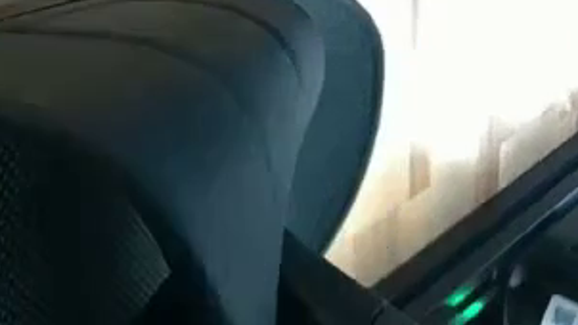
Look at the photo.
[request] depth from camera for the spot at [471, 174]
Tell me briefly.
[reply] Maybe 24.7 cm.
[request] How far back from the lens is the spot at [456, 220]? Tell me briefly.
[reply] 24.9 cm.
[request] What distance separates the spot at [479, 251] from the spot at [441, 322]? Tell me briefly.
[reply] My estimate is 3.1 cm.
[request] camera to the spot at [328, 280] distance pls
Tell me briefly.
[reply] Somewhere near 8.5 cm.
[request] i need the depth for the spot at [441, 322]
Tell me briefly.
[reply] About 22.8 cm.
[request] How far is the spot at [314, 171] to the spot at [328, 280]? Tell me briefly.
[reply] Straight line: 8.3 cm.
